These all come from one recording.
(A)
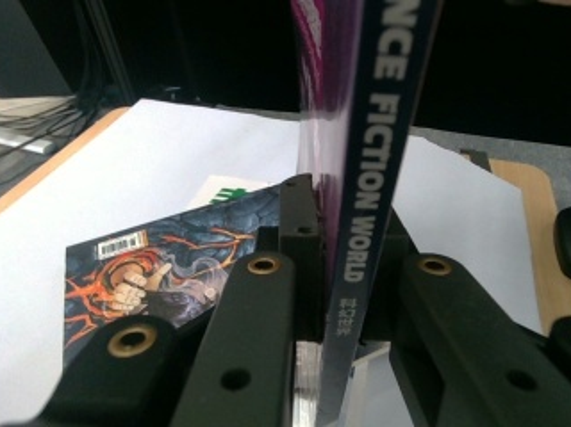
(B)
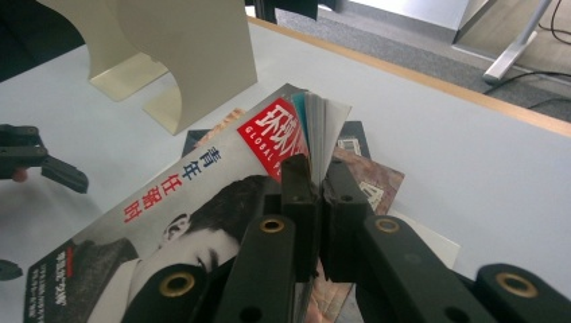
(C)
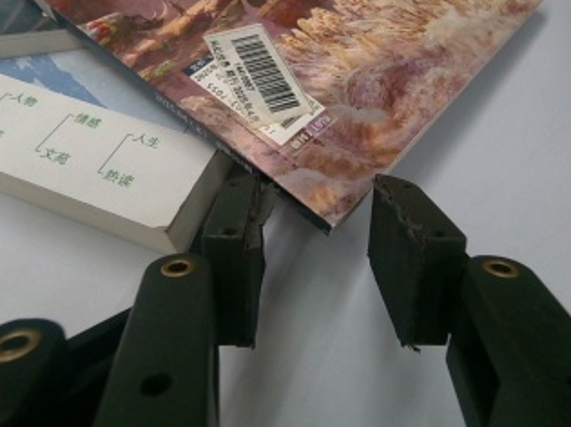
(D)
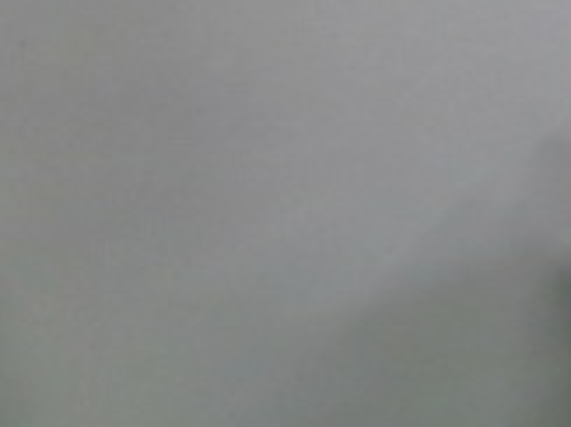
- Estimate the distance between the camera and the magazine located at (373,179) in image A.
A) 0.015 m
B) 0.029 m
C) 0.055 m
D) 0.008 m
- C
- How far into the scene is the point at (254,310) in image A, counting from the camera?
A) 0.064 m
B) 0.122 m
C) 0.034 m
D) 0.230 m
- A
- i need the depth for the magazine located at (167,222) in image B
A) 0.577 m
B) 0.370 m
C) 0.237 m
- C
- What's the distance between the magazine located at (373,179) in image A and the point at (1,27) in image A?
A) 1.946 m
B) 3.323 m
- A
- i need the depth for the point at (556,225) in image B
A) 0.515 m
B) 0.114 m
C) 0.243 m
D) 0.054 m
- C
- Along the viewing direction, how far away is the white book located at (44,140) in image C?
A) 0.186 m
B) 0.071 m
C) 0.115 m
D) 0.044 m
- C
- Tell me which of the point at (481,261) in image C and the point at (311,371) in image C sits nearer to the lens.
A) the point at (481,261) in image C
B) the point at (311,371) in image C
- A
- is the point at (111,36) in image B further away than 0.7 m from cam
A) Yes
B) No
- B
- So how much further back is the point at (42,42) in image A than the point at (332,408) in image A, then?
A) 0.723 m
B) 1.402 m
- B
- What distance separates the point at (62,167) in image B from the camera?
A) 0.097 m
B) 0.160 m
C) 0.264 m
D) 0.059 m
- C
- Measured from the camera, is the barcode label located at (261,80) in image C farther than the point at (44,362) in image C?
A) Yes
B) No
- A
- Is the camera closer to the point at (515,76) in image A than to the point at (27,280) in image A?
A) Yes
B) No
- B
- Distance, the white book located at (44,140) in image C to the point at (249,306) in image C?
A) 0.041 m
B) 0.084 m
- B
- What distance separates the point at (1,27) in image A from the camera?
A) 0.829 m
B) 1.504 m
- B
